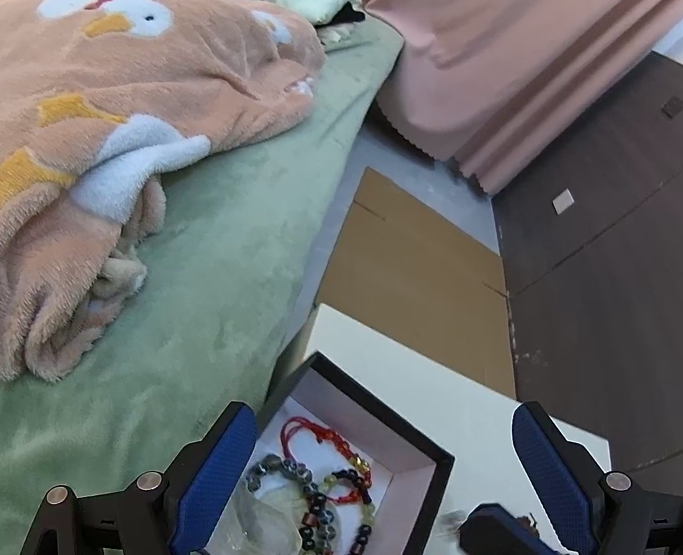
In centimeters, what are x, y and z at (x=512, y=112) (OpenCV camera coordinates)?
(69.0, -70.8, 129.4)

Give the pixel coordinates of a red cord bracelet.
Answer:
(320,435)

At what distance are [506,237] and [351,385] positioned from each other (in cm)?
147.3

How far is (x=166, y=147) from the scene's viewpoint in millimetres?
218

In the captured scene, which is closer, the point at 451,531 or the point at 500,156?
the point at 451,531

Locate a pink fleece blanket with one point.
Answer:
[83, 141]

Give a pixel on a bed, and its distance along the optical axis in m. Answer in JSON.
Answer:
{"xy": [237, 260], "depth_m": 0.267}

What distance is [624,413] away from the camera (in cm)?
62.5

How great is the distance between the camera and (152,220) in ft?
0.743

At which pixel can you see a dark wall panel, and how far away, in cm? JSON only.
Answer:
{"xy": [675, 278], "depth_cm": 63.8}

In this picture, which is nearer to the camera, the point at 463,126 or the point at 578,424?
the point at 578,424

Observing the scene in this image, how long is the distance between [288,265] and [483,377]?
34.49 inches

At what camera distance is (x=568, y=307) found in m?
0.961

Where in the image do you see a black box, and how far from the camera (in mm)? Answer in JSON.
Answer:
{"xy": [416, 529], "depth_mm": 158}

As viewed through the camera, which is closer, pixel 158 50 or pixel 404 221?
pixel 158 50

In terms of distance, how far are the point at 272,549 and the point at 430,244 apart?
1.158 metres

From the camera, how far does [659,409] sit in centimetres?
53.9

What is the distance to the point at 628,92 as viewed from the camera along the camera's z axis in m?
1.026

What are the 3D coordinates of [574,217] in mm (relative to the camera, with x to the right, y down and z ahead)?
(826, -233, 1104)

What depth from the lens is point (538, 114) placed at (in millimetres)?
1266

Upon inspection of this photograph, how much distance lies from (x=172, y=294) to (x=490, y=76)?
4.631 ft

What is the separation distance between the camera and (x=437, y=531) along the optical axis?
211mm
